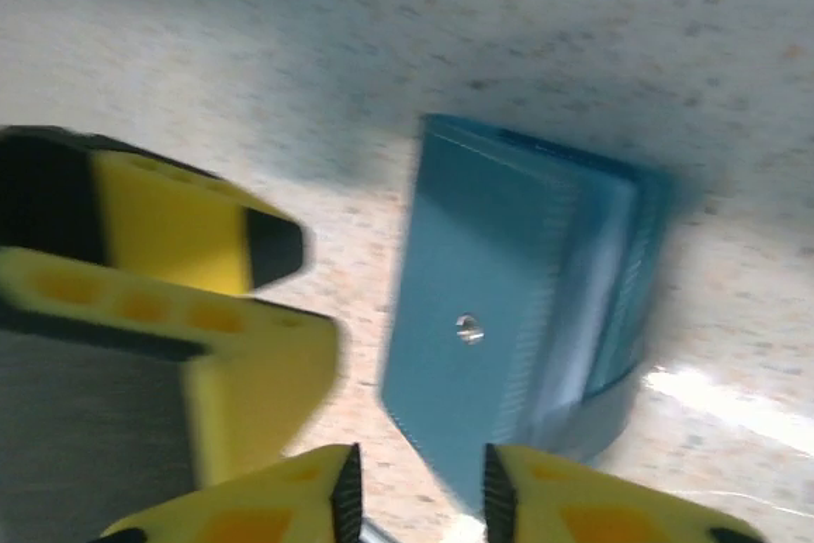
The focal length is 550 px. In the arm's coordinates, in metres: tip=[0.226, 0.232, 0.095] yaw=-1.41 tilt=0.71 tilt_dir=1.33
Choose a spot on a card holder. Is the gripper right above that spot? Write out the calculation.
Card holder: pixel (534, 235)
Spot straight below the gripper: (566, 365)
Offset right in the image ~ -0.007 m
Offset up in the image ~ 0.034 m
Image right, in the arm's axes = (cos(yaw), sin(yaw)) = (cos(-1.41), sin(-1.41)) = (0.160, -0.987)
Image up, in the arm's axes = (-sin(yaw), cos(yaw)) = (0.987, 0.160)
Move = offset right * image right + offset up * image up = -0.007 * (0.160, -0.987) + 0.034 * (0.987, 0.160) = (0.032, 0.012) m
New position = tip + move = (0.226, 0.232) + (0.032, 0.012) = (0.258, 0.244) m
Length of the move = sqrt(0.032**2 + 0.012**2) = 0.034 m
Lined up (within 0.02 m)? 0.034 >= 0.02, so no
